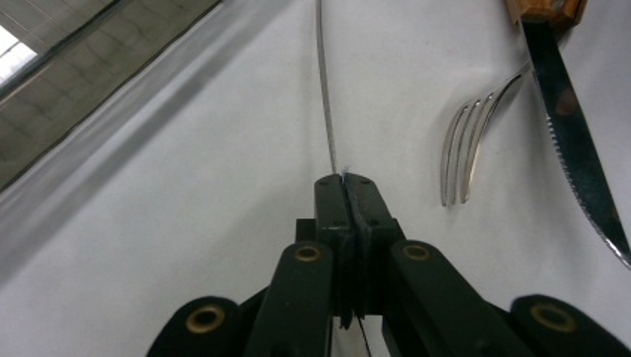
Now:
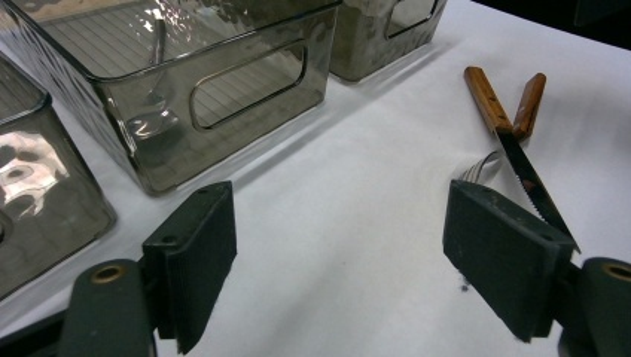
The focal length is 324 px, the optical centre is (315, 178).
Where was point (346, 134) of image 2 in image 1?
[272, 55]
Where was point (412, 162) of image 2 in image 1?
[381, 97]
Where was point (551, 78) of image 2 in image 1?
out of view
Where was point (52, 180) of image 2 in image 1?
out of view
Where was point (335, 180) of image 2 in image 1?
[253, 150]
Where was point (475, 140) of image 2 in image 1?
[487, 41]
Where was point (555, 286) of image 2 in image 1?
on the gripper
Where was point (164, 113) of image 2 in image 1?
out of view
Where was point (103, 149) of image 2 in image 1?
out of view
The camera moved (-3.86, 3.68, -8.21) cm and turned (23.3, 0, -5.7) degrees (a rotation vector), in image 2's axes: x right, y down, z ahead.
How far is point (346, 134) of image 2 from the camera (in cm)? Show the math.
In image 1: (272, 55)
Lens distortion: small
Without the rotation = (272, 55) rotated by (-23.3, 0, 5.7) degrees = (280, 189)
Shift in x = 280 - 346 = -66 px
Pixels from centre = 280 - 315 = -35 px
Depth = (focal length * move right - pixels from centre * move ahead) / shift = (324 * (-3.86) - (-35) * (-8.21)) / (-66) = (-1250.64 - 287.35) / (-66) = -1537.99 / (-66) = 23.3 cm
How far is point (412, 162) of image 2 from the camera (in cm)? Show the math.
In image 1: (381, 97)
Lens distortion: small
Without the rotation = (381, 97) rotated by (-23.3, 0, 5.7) degrees = (381, 238)
Shift in y = 238 - 162 = 76 px
Pixels from centre = 238 - 178 = 60 px
Depth = (focal length * move down - pixels from centre * move ahead) / shift = (324 * 3.68 - 60 * (-8.21)) / 76 = (1192.32 - (-492.6)) / 76 = 1684.92 / 76 = 22.2 cm
